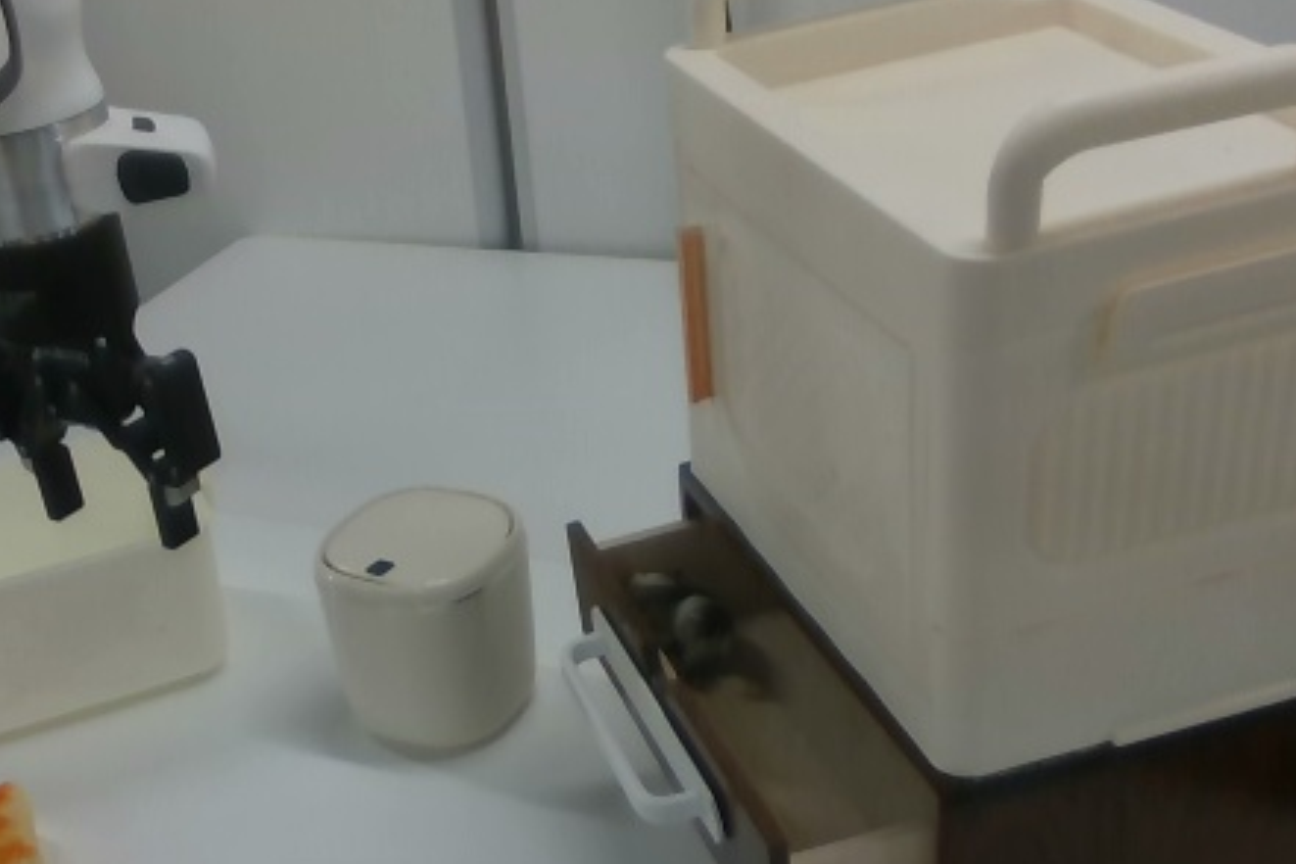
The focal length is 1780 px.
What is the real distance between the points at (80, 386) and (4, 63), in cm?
17.0
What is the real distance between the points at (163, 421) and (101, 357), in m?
0.044
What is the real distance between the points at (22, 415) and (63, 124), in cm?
16.9
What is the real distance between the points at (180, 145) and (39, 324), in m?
0.108
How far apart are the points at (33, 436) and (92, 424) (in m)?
0.046
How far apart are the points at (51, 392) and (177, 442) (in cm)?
8.5
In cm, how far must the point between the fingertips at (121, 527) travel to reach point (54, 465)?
5.1
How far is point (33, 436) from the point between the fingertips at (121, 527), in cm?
6.5
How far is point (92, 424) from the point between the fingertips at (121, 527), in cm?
6.8
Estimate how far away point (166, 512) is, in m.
0.897
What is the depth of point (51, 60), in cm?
79.0
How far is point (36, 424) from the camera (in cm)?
91.2
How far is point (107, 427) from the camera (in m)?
0.876
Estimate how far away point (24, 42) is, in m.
0.776
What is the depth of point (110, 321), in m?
0.854
